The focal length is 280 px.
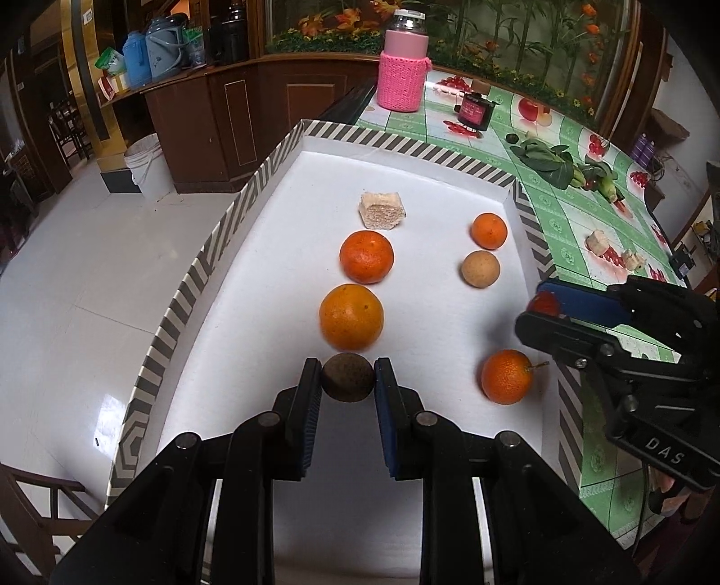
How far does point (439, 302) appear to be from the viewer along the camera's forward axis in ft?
0.569

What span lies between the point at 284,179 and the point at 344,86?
3.709 feet

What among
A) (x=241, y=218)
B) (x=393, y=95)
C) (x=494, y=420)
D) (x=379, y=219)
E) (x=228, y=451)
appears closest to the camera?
(x=228, y=451)

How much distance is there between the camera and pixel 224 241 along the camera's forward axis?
151mm

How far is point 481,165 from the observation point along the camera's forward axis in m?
0.226

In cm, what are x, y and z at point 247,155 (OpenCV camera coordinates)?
(-53.5, -75.2, 129.0)

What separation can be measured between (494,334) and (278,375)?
13.7cm

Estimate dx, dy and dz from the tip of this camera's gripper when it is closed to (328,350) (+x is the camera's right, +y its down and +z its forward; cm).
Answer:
(-1.0, -0.5, 1.8)

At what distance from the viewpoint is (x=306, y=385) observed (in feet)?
0.320

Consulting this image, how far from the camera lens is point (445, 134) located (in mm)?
343

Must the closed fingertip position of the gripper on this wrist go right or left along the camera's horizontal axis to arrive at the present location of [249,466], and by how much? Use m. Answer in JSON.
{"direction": "left", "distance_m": 0.024}

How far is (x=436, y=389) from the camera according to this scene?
0.466ft

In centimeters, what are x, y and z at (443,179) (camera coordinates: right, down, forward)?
(9.5, -11.4, 24.6)

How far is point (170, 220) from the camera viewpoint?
126.9 centimetres

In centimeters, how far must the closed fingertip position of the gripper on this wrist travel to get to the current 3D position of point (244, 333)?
6.1

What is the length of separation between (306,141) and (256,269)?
0.502ft

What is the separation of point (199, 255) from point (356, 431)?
0.393 feet

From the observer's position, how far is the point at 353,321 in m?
0.131

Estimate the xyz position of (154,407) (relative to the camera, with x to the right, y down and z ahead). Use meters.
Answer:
(-0.093, 0.055, 0.102)

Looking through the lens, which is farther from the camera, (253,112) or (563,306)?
(253,112)

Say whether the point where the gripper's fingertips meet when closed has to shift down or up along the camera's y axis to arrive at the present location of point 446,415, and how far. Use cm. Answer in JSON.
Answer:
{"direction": "down", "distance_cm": 3.1}

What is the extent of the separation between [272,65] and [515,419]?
1.432 meters

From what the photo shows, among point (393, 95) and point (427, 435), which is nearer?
point (427, 435)

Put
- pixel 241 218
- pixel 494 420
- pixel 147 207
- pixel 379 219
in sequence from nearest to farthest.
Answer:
pixel 494 420, pixel 241 218, pixel 379 219, pixel 147 207

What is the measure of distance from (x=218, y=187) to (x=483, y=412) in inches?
63.52

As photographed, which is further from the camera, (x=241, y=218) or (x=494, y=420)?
(x=241, y=218)

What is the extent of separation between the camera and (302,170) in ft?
0.768
